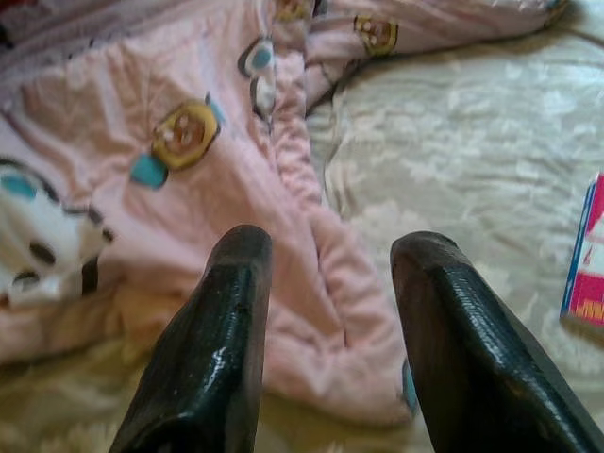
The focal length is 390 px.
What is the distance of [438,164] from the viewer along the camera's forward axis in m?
0.44

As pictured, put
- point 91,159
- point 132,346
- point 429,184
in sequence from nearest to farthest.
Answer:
point 132,346 < point 91,159 < point 429,184

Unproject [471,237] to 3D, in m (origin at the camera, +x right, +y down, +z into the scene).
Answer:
(0.168, 0.011, 0.374)

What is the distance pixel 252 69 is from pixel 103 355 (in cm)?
34.4

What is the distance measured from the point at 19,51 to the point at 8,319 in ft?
1.48

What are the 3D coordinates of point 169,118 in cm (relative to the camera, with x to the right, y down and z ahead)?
(-13.6, -11.0, 38.1)

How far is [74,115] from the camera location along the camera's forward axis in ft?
1.28

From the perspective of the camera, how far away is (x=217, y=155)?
358mm

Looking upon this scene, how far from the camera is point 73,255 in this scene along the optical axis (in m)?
0.31

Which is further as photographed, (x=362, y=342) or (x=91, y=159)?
(x=91, y=159)

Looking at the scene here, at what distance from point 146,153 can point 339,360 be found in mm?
268

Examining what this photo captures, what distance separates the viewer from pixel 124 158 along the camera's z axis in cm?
37.4

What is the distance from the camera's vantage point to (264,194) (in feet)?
1.12

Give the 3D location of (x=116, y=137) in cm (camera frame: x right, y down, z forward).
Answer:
(-19.1, -9.2, 38.4)

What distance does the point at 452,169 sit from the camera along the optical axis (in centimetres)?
43.2

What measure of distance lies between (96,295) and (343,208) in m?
0.24

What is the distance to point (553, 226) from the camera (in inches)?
14.96

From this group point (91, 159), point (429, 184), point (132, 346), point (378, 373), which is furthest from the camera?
point (429, 184)

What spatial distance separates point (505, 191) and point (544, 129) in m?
0.13

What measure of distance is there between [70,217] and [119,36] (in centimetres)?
33.4

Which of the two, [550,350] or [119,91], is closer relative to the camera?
[550,350]

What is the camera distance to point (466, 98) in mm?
512

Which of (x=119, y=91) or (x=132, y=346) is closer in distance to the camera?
(x=132, y=346)
